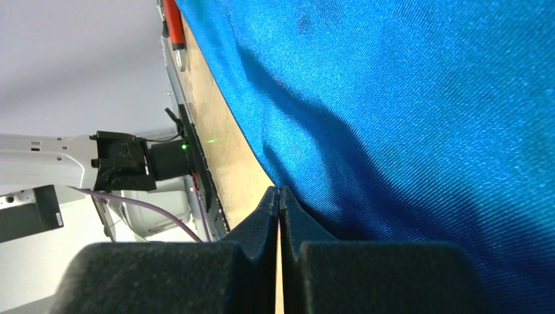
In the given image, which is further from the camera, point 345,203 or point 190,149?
point 190,149

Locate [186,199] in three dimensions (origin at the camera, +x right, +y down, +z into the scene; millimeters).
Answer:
(-277, 109, 818)

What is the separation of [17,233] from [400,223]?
1.452 metres

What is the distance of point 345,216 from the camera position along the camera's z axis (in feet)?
0.349

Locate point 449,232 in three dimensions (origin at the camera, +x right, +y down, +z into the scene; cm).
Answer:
(4.1, 1.7, 6.9)

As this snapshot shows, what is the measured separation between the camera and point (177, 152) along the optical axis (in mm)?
459

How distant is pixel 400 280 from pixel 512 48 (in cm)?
4.7

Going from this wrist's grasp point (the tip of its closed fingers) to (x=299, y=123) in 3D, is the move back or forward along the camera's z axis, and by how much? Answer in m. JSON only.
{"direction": "back", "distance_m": 0.029}

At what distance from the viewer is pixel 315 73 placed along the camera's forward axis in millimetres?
103

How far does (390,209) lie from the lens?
8.5cm

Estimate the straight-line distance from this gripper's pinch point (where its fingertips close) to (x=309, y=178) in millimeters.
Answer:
30

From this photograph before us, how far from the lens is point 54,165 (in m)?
0.361

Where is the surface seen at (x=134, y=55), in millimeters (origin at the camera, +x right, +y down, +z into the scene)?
(-321, -229, 610)

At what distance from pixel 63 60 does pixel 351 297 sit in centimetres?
72.1

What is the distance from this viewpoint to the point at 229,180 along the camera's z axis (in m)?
0.299

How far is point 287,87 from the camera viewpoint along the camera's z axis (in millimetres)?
122

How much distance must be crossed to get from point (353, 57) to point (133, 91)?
71.3 centimetres

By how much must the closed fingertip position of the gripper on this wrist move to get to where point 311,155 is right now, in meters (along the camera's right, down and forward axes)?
(0.013, -0.018, -0.031)

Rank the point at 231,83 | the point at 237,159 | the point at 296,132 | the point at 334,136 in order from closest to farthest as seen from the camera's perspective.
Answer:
the point at 334,136 → the point at 296,132 → the point at 231,83 → the point at 237,159

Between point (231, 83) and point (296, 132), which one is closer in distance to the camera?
point (296, 132)

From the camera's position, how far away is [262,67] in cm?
14.0

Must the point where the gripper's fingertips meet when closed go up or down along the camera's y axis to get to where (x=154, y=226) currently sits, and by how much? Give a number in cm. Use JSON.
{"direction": "down", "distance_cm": 16.6}

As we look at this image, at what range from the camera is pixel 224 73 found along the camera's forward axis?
7.40 inches

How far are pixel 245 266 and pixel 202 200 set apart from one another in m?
0.471

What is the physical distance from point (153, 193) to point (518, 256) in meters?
0.829

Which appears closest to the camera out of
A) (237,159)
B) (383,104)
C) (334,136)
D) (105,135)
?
(383,104)

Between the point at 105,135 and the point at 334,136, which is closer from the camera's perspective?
the point at 334,136
